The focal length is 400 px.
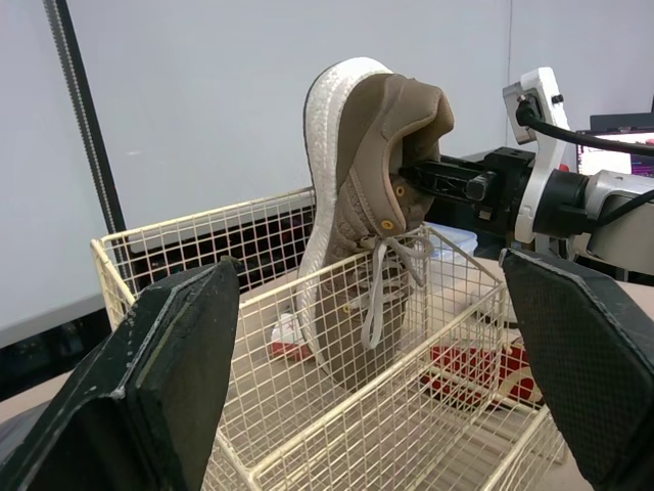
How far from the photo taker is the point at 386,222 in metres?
0.253

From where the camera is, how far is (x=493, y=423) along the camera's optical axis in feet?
1.209

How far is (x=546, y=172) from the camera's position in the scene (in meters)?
0.242

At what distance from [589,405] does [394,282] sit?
227 millimetres

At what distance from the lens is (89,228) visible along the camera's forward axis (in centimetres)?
62.0

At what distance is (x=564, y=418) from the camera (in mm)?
75

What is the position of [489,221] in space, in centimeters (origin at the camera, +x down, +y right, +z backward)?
(-1.3, 10.6, -26.5)

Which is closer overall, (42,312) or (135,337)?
(135,337)

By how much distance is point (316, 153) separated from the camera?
10.54 inches

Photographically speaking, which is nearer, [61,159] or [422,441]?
[422,441]

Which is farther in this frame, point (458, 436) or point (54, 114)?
point (54, 114)

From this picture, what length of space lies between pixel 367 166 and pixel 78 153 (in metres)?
0.538

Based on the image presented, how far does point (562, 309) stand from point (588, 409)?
0.017 m

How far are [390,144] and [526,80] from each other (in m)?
0.090

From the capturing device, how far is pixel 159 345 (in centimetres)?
6.1

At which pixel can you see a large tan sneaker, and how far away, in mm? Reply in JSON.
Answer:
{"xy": [363, 205], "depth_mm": 255}

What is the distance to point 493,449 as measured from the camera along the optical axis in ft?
1.118

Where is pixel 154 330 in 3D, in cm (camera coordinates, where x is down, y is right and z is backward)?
(1.4, -2.8, -6.3)
